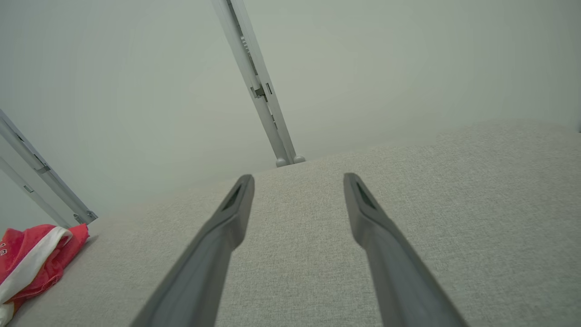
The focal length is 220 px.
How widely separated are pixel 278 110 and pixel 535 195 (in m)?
0.608

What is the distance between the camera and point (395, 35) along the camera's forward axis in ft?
1.896

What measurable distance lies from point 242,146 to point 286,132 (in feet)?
0.569

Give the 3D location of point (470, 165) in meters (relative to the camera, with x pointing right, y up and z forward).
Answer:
(0.249, -0.003, 0.307)

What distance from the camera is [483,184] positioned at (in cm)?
26.9

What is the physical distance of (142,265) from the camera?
33.6 cm

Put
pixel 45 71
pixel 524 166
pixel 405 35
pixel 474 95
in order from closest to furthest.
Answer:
1. pixel 524 166
2. pixel 405 35
3. pixel 474 95
4. pixel 45 71

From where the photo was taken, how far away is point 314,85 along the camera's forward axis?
26.21 inches

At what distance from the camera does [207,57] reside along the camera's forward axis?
2.200 ft

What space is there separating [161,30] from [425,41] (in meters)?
0.739

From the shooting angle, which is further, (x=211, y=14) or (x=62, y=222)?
(x=62, y=222)

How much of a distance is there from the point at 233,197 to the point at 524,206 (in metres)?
0.302

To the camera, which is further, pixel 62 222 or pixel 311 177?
pixel 62 222

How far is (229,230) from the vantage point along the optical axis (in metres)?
0.081

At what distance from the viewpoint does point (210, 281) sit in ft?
0.208

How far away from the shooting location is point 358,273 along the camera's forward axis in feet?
0.732

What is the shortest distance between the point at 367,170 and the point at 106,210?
1.251 meters

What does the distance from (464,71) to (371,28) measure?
285 millimetres

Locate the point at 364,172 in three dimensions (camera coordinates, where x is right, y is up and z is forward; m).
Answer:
(0.120, -0.016, 0.365)

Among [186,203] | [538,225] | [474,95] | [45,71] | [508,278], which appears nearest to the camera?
[508,278]

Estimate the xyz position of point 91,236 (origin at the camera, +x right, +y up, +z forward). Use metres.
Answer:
(-0.451, -0.168, 0.493)

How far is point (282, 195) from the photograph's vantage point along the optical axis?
38.1 centimetres

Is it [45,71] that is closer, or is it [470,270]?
[470,270]
